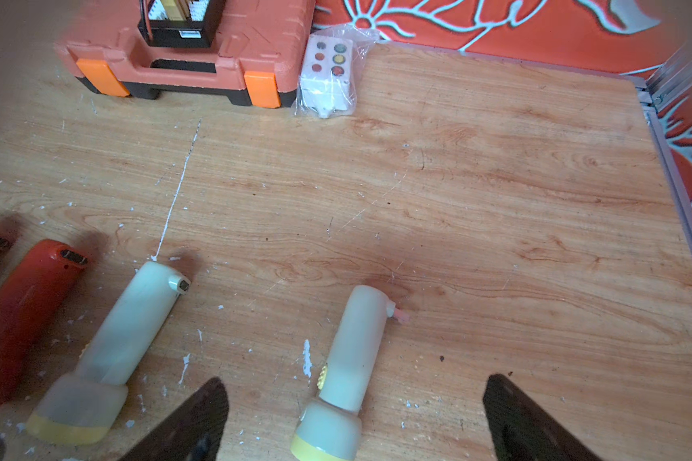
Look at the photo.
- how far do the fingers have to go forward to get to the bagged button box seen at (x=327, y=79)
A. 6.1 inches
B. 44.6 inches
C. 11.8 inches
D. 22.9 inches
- C
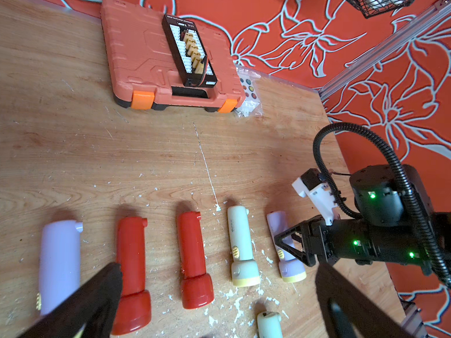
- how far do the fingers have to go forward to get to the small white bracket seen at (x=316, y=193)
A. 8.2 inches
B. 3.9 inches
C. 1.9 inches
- A
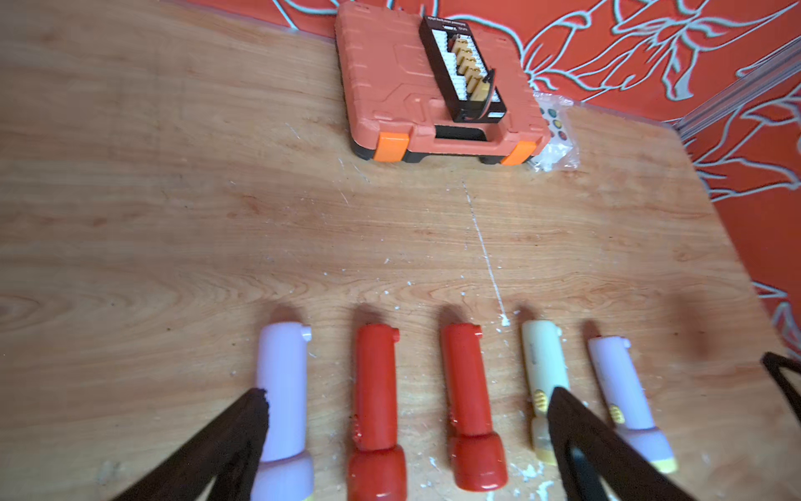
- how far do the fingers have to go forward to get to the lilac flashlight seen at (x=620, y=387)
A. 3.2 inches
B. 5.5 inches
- B
